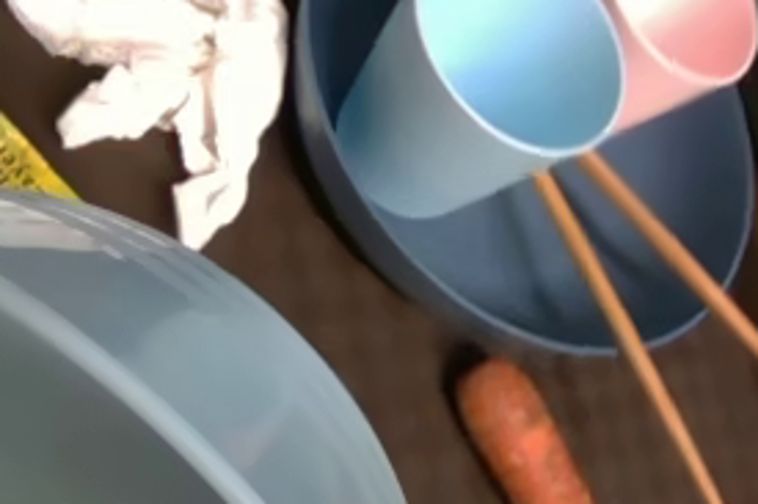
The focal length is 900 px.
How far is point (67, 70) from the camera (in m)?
0.286
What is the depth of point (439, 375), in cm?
32.8
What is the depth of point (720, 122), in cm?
37.3
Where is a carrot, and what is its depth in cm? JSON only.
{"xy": [514, 433], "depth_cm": 30.7}
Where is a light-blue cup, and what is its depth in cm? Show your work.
Location: (478, 31)
Endpoints: (385, 30), (592, 145)
Size in the image = √((592 - 385)² + (145 - 30)²) = 237 px
Physical size ≈ 7.1 cm
Depth = focal length · physical size / size in the image = 900 · 7.1 / 237 = 27.0 cm
